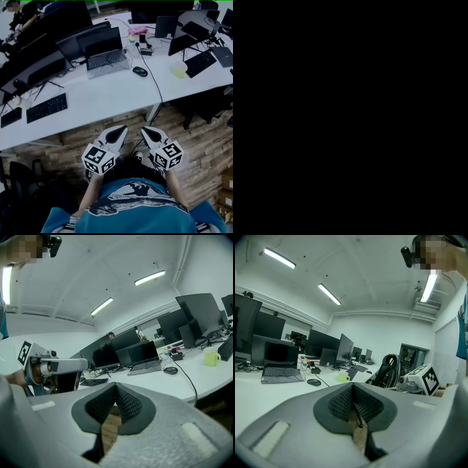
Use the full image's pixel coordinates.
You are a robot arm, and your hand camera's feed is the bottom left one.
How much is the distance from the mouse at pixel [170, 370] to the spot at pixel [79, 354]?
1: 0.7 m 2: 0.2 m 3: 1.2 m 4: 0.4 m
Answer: 3
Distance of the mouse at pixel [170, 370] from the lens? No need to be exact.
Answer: 0.4 m.
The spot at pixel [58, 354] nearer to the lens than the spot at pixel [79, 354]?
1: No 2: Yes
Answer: 1
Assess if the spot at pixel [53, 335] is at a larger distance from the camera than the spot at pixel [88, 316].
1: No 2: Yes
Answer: 1
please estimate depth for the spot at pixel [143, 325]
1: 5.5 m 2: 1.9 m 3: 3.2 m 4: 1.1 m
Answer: 3
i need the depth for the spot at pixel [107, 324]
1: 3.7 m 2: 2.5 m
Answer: 1
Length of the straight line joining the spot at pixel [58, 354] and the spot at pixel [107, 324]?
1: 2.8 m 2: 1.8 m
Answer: 1
